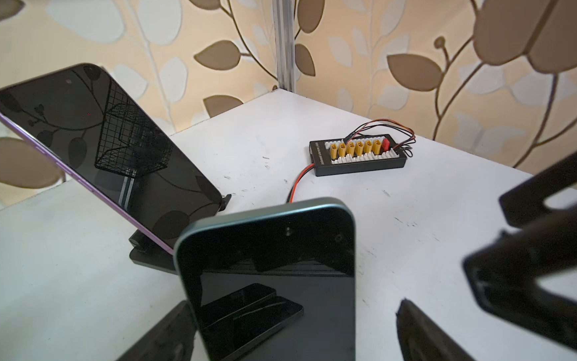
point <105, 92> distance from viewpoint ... 17.8 centimeters
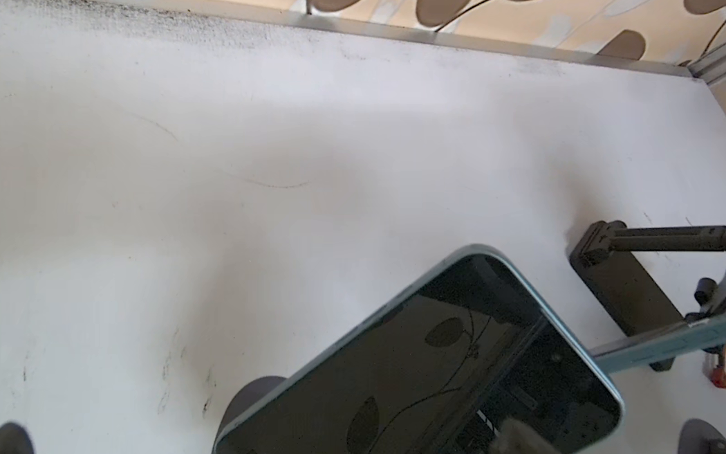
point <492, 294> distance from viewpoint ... 17.0 centimeters
